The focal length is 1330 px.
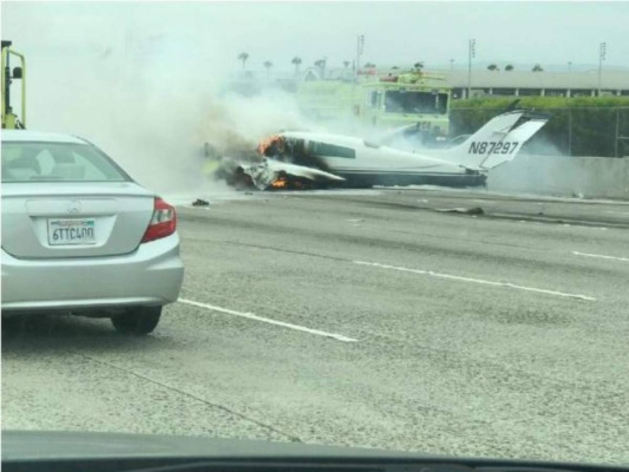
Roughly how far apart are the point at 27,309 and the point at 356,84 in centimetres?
2744

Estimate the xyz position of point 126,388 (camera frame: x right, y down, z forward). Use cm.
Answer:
(-107, 87, 753)

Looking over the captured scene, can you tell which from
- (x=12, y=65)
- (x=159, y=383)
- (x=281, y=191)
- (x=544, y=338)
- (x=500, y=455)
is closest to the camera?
(x=500, y=455)

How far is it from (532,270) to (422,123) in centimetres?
2168

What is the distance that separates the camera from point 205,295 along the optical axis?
1188 centimetres

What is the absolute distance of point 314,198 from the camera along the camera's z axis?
27.8 meters

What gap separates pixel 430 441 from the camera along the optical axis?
6.36m

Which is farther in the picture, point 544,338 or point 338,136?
point 338,136

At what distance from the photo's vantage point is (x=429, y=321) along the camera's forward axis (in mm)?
10461

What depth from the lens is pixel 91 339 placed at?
30.7 ft

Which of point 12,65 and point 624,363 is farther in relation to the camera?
point 12,65

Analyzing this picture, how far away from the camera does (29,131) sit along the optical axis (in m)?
9.48

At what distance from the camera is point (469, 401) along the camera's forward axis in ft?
24.1

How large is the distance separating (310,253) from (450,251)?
1.81 m

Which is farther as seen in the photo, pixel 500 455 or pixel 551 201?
pixel 551 201

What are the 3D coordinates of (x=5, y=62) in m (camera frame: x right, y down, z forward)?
(-5.08, -2.86, 21.89)

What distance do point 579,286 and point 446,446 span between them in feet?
23.3

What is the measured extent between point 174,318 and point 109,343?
1.29 meters

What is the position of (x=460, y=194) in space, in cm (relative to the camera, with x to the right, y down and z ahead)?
(332, -93, 3020)

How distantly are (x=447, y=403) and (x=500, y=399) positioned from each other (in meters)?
0.34

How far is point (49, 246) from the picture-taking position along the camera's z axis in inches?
327

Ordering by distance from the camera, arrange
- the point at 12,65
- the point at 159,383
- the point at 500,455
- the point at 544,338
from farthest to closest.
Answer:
the point at 12,65 > the point at 544,338 > the point at 159,383 > the point at 500,455

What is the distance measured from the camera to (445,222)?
2131 centimetres
